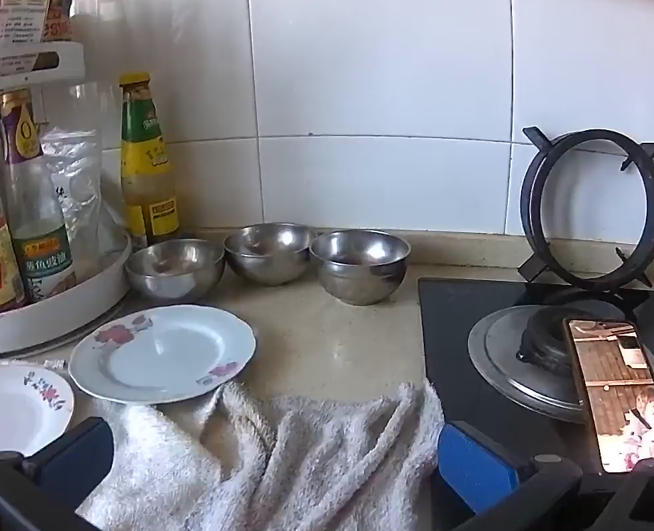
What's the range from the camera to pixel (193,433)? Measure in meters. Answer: 0.363
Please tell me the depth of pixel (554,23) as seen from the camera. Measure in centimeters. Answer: 54.3
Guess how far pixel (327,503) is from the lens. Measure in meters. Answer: 0.297
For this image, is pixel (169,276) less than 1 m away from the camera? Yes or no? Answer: yes
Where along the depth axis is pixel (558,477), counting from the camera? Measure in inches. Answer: 3.1
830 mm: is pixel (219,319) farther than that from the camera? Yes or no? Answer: no
